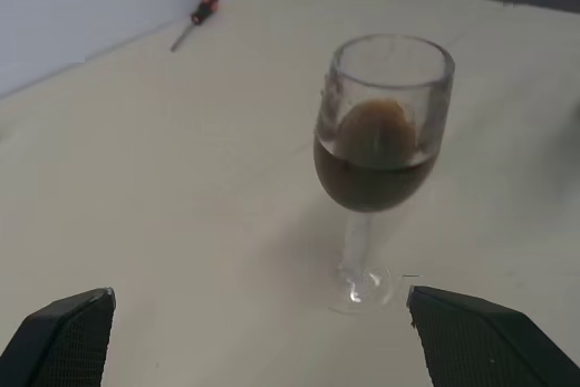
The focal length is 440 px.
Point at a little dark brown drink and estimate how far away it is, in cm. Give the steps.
Location: (373, 174)
Edges: (328, 192), (413, 127)
Size in pixels = sqrt((413 - 328)^2 + (192 - 127)^2) = 107 px
True size ≈ 5.8 cm
Distance from the camera = focal length * true size / size in pixels = 440 * 5.8 / 107 = 23.9 cm
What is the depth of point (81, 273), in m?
0.367
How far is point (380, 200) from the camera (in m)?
0.247
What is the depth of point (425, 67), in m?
0.227
